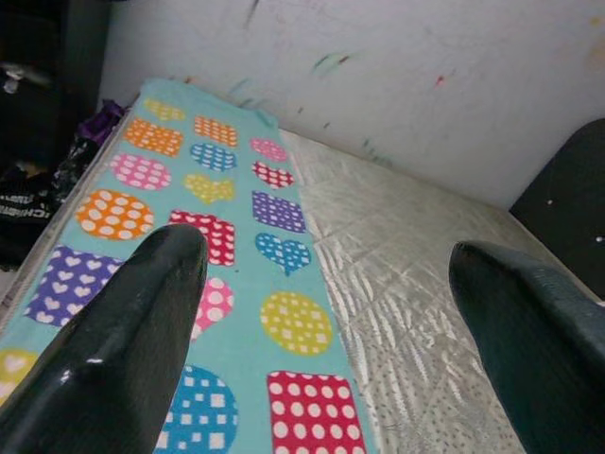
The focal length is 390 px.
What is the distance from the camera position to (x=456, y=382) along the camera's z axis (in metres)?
0.703

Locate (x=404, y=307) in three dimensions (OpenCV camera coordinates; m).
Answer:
(0.200, 0.171, 0.820)

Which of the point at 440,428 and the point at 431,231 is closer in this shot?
the point at 440,428

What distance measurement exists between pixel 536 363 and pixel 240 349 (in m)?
0.530

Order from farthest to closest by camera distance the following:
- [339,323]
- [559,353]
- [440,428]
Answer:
[339,323] → [440,428] → [559,353]

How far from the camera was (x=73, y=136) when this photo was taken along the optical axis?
42.91 inches

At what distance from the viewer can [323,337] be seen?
0.645 m

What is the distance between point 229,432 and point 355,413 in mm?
191

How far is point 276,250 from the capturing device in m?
0.786

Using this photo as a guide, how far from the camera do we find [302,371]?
0.571 meters

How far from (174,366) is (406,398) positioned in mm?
622

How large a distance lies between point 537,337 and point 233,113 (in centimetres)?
128.1

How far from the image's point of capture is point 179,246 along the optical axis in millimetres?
85

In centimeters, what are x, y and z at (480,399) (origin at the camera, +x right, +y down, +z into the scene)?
(30.6, 31.0, 69.3)

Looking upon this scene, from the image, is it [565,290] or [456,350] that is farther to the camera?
[456,350]

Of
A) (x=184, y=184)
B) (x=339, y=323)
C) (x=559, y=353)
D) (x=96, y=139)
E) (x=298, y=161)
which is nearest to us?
(x=559, y=353)

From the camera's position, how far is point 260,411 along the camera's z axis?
0.493m

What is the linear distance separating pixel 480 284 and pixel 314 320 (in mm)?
600

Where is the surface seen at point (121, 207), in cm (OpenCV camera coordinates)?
(-33.6, -3.5, 68.1)

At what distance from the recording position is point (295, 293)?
70.3cm

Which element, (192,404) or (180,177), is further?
(180,177)

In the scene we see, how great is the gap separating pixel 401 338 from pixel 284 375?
280mm

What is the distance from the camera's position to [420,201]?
141.5 cm
